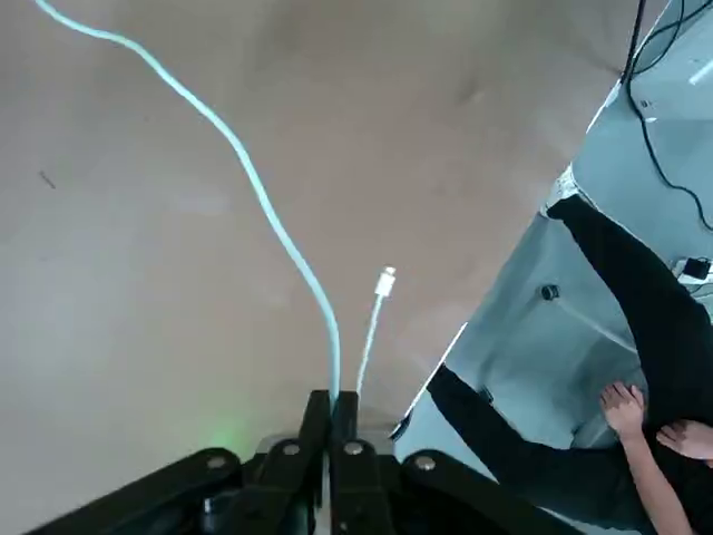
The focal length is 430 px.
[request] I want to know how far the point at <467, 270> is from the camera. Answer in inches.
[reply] 22.1
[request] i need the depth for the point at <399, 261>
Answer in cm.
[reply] 53.9
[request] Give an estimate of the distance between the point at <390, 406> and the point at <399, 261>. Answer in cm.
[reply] 22.1
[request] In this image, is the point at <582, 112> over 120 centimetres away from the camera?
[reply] no
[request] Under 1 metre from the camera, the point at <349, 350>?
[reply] yes
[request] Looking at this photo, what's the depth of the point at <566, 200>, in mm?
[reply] 1296
